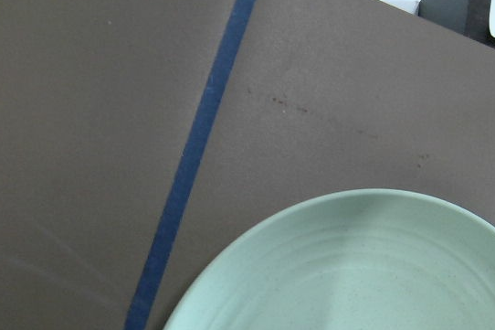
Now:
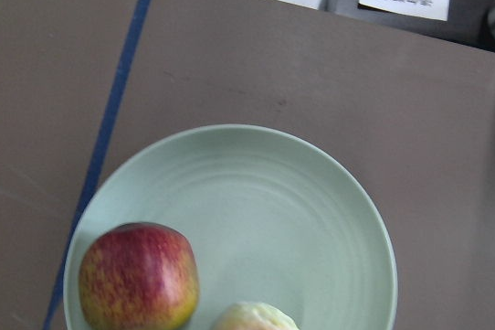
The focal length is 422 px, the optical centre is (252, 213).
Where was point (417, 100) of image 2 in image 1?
out of view
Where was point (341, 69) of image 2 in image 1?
[493, 119]
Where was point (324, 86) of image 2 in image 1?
[473, 138]
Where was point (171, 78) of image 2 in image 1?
[280, 106]
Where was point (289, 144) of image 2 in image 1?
[451, 219]
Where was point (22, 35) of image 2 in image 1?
[64, 17]
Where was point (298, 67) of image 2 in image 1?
[443, 110]
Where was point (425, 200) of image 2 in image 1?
out of view
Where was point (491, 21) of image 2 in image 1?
out of view
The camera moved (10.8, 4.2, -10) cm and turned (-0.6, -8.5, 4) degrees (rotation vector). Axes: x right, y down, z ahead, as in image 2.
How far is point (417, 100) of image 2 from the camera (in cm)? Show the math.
Match in image 1: out of view, so can't triangulate
Estimated depth ≈ 33.0 cm
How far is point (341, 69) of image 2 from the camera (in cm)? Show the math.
Match in image 1: (493, 119)
Lens distortion: small
Corrected for the turn = (493, 119) rotated by (0.6, 8.5, -4) degrees = (577, 84)
Disparity in x = 577 − 341 = 236 px
Pixels from centre = 577 − 252 = 325 px
Depth = (focal length × move right − pixels from centre × move ahead) ÷ disparity = (422 × 10.8 − 325 × (-10)) ÷ 236 = (4557.6 − (-3250)) ÷ 236 = 7807.6 ÷ 236 = 33.1 cm
